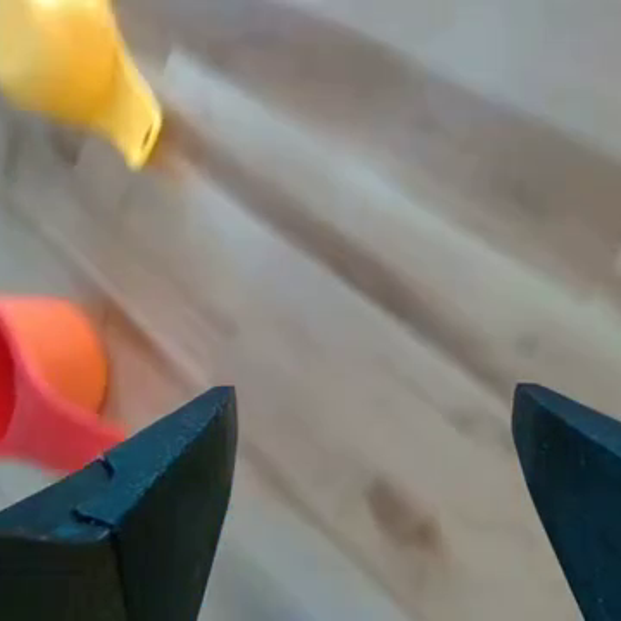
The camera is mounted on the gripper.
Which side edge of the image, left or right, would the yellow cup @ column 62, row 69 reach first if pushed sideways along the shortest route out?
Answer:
left
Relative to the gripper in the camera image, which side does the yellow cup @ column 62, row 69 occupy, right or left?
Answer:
left
